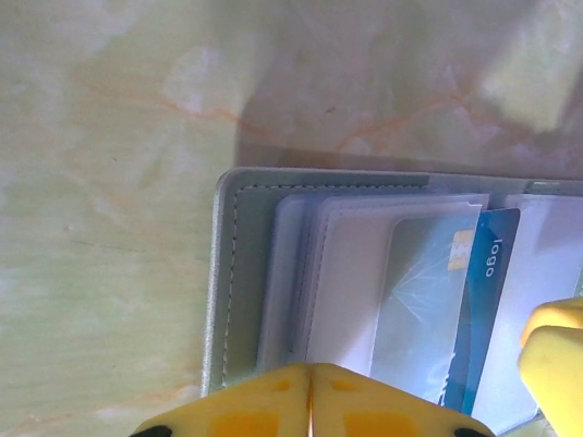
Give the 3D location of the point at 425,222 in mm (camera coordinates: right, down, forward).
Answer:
(32, 1, 101)

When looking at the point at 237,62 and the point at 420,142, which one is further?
the point at 420,142

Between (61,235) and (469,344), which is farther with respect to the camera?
(469,344)

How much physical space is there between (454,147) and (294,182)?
5.5 cm

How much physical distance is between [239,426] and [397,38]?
8.6 centimetres

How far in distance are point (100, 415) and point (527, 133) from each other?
138mm

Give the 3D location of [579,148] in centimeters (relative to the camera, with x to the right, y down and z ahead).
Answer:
(10.3, -2.5, 14.9)

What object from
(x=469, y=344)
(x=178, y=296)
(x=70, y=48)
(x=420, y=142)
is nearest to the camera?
(x=70, y=48)

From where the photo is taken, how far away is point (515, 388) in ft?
0.51

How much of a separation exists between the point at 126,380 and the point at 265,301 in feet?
0.10

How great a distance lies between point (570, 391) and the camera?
0.320ft

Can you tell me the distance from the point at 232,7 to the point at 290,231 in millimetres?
42

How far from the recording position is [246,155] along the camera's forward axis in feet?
0.28

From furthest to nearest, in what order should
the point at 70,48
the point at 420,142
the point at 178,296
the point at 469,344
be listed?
the point at 469,344 → the point at 420,142 → the point at 178,296 → the point at 70,48

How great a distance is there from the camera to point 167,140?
0.254ft

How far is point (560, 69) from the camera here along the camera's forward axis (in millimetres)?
131

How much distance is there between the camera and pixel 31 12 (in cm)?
6.3

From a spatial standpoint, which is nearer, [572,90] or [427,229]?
[427,229]

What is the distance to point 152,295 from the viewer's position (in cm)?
8.4

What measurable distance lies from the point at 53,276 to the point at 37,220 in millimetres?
10

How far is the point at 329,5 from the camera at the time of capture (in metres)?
0.09

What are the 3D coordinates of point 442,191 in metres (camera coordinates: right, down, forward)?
(0.040, -0.007, 0.112)

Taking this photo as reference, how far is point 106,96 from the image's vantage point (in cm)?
7.1
